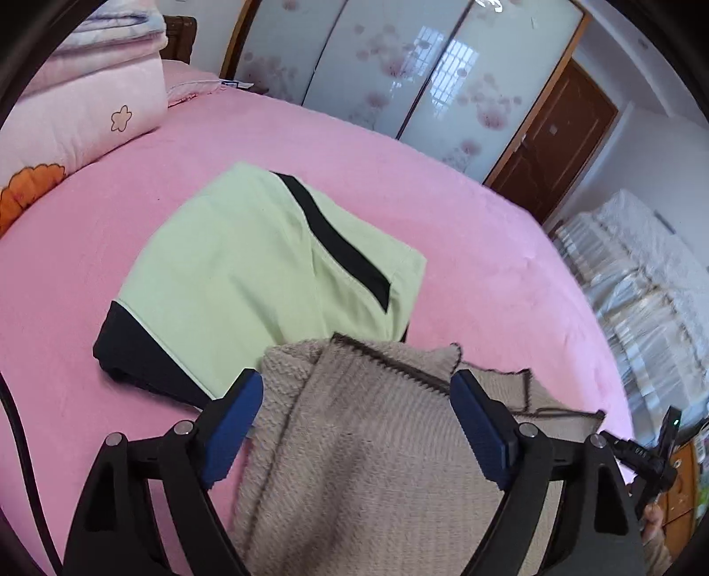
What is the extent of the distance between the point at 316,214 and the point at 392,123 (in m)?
1.649

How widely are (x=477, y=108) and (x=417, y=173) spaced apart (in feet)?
3.853

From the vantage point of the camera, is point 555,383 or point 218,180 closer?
point 218,180

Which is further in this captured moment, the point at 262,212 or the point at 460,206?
the point at 460,206

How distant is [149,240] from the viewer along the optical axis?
0.661 feet

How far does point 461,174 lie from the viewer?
3.632 ft

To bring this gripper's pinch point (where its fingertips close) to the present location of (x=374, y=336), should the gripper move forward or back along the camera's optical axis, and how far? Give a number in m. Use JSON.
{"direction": "forward", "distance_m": 0.096}

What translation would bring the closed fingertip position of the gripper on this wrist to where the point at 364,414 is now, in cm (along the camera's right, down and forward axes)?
(0.8, 4.8, 5.6)

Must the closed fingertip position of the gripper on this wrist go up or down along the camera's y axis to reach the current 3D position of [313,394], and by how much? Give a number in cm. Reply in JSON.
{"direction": "down", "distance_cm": 2.9}

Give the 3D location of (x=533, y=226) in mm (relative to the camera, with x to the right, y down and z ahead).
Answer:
(851, -351, 1048)

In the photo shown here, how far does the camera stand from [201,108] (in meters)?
0.651

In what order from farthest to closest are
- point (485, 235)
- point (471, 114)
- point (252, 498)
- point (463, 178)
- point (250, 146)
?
point (471, 114) → point (463, 178) → point (485, 235) → point (250, 146) → point (252, 498)

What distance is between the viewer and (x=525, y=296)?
535mm

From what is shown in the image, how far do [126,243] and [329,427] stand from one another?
320 millimetres

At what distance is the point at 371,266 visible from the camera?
28.3 cm

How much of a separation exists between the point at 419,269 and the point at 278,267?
0.157 metres

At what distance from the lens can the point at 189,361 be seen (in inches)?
6.54

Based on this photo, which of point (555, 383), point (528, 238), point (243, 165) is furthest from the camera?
point (528, 238)

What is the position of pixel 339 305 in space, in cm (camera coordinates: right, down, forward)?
(-1.3, 0.4, 25.1)

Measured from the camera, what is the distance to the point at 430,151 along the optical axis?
1.631 m

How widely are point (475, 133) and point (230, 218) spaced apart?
1868 mm

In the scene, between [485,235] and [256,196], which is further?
[485,235]

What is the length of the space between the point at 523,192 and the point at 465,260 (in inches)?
97.43

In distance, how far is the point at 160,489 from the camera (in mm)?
128

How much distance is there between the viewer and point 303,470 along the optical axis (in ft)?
0.529

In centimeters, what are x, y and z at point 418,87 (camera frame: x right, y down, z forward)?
(41.5, -137.1, 131.8)

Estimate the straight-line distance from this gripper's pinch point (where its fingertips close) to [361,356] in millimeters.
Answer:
68
